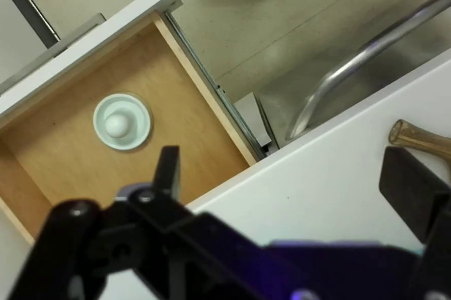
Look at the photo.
Prompt: What's the camera depth reading for the white ball at (117, 122)?
Options: 638 millimetres | 443 millimetres
Response: 638 millimetres

Prompt: How wide is the white ball at (117, 122) from the gripper's point of view?
Options: 31 millimetres | 22 millimetres | 43 millimetres
Response: 43 millimetres

Prompt: What's the distance to the wooden drawer at (35, 154) from the camera position?
Options: 1458 millimetres | 317 millimetres | 680 millimetres
Response: 680 millimetres

Prompt: Estimate the distance that separates the white ball at (117, 122) and the wooden drawer at (35, 154).
Options: 270 millimetres | 174 millimetres | 112 millimetres
Response: 174 millimetres

Prompt: Can you tell how far the curved metal bar at (387, 41) is from the camera?
Options: 538 millimetres | 1058 millimetres
Response: 538 millimetres

